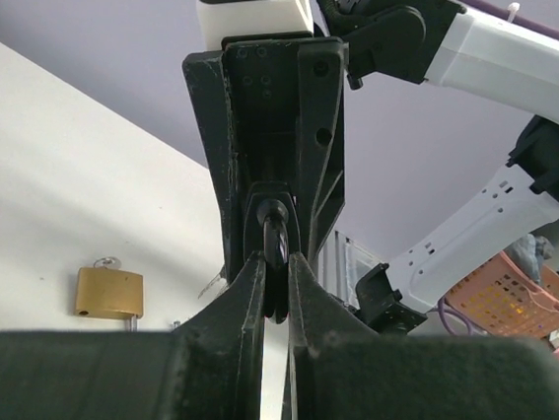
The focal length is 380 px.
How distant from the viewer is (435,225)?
79.4cm

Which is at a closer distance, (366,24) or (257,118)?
(257,118)

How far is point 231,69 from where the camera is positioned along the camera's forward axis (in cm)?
20.4

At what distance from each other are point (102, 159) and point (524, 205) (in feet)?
1.812

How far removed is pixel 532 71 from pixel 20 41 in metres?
0.812

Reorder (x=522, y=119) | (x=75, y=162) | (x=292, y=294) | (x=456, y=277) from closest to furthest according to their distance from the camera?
(x=292, y=294) < (x=456, y=277) < (x=75, y=162) < (x=522, y=119)

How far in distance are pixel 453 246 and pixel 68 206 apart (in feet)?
1.509

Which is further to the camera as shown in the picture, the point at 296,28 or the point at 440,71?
the point at 440,71

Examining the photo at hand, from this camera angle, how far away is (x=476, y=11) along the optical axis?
0.884ft

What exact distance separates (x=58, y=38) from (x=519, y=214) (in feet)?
2.560

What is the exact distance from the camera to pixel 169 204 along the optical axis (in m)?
0.587

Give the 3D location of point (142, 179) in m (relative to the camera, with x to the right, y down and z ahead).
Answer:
(-0.211, -0.046, 0.593)

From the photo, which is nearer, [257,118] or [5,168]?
[257,118]

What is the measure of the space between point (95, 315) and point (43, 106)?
0.372 m

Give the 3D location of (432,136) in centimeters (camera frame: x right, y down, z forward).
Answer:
(28.3, -13.6, 70.4)

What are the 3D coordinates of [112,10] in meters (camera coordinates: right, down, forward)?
(-0.287, -0.344, 0.660)

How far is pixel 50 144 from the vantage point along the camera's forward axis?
53.5 cm

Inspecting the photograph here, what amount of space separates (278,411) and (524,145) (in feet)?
1.296

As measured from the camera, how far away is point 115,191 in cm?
54.1

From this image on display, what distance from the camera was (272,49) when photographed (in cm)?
19.8

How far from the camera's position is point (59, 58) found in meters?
0.710

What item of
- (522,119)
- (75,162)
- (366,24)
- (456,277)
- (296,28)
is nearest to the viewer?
(296,28)

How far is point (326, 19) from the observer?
0.263 meters
